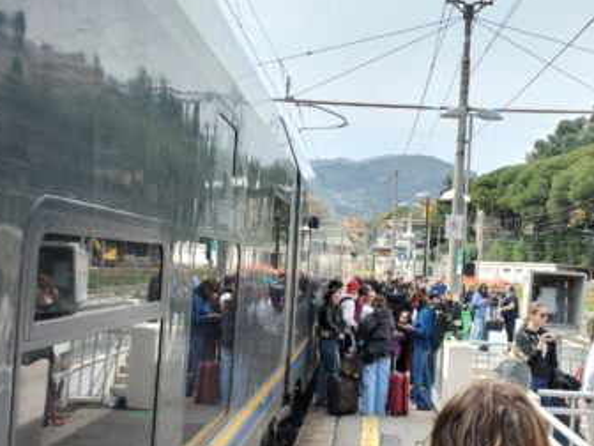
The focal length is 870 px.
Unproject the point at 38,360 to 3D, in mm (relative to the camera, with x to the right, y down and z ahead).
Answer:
(-621, 330, 2150)

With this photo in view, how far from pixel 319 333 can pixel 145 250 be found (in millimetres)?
8457

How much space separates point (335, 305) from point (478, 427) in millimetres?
9148

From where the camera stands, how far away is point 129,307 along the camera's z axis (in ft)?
9.40

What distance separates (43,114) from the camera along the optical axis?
208 cm

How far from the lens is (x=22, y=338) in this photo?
2021mm

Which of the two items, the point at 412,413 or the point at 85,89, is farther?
the point at 412,413

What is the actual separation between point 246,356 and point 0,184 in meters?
3.78

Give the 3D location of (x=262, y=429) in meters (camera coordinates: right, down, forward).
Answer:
(-0.27, 1.62, 6.87)

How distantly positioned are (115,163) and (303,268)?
25.9 feet

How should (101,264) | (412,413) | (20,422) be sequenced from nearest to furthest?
(20,422), (101,264), (412,413)

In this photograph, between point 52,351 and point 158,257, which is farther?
point 158,257

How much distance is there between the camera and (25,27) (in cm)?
201

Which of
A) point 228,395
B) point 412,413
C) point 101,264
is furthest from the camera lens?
point 412,413

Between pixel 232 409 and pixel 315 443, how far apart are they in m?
4.04

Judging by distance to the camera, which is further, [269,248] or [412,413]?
[412,413]

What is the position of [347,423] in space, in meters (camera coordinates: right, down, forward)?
(0.58, 2.30, 9.96)

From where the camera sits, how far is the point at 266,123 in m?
6.46

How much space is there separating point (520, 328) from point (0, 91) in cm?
687

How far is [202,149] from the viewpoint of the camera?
3843 millimetres

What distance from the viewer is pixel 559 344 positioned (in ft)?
31.2

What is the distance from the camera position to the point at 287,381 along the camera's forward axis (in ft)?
29.8

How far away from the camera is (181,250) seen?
3.52 meters
